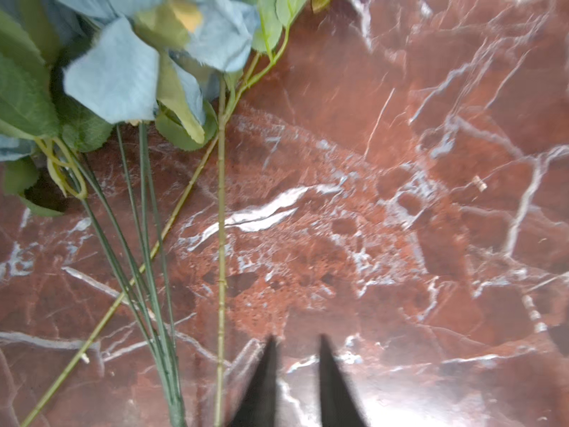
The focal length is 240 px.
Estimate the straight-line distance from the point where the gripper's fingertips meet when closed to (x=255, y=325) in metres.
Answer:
0.094

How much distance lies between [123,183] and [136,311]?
90mm

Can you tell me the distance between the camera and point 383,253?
0.180 meters

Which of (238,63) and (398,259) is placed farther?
(398,259)

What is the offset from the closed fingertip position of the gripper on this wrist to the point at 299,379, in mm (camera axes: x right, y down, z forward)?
(7, 64, 82)

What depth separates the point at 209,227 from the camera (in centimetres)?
18.6

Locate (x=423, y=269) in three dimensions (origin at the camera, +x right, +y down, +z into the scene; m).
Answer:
(0.107, 0.040, 0.178)

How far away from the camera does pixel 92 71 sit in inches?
4.19

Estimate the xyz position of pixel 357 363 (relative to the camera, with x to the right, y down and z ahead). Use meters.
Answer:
(0.055, 0.104, 0.175)

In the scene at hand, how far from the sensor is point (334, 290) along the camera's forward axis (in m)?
0.180

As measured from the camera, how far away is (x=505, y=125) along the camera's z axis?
184 millimetres

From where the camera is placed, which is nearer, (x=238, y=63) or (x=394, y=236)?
(x=238, y=63)

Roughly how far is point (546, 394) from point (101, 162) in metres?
0.376

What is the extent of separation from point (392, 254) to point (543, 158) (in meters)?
0.145

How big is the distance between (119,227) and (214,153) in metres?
0.086

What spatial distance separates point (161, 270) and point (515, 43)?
33.2cm

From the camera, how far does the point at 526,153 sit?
18.2cm

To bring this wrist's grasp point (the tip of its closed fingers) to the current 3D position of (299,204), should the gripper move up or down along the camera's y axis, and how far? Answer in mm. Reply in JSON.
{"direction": "up", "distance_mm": 57}

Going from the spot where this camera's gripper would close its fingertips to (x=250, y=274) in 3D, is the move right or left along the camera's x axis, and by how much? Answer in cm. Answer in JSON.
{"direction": "left", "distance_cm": 2.9}

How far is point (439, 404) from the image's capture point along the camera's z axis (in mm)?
172

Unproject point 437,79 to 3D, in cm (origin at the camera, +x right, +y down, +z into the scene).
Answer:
(12.6, -10.2, 18.8)

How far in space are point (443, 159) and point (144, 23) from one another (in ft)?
0.671

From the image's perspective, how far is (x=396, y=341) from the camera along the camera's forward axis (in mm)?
176

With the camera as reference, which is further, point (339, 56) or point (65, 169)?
point (339, 56)

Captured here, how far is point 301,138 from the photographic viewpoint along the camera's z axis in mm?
188
